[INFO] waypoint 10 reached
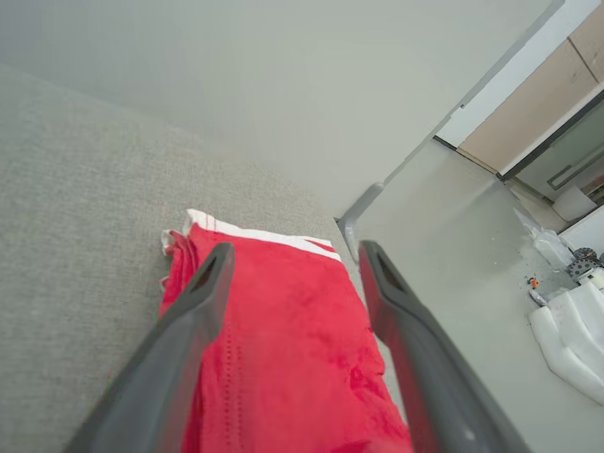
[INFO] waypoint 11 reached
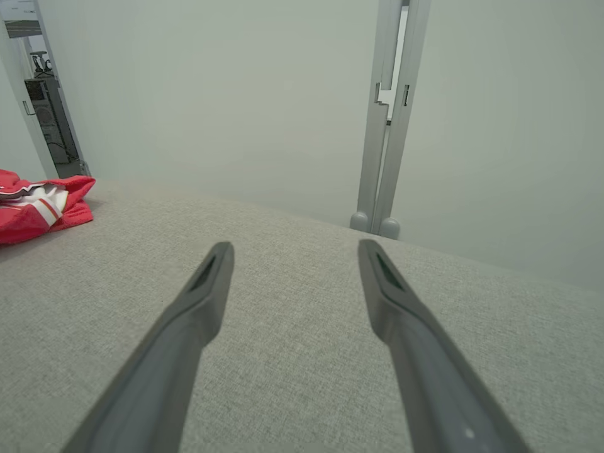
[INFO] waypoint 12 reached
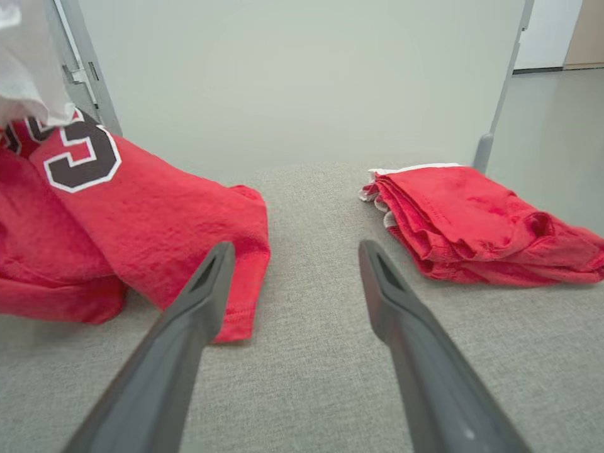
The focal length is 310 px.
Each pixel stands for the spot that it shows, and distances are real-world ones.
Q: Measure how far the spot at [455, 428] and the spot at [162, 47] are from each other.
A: Around 73.5 centimetres.
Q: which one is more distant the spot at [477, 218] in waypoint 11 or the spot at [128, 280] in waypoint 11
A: The spot at [477, 218] in waypoint 11.
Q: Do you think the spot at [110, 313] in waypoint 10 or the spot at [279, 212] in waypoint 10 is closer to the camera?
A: The spot at [110, 313] in waypoint 10, by the look of it.
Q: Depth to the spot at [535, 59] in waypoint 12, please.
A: Roughly 286.7 centimetres.
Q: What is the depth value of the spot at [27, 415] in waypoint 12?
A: The depth is 16.4 centimetres.
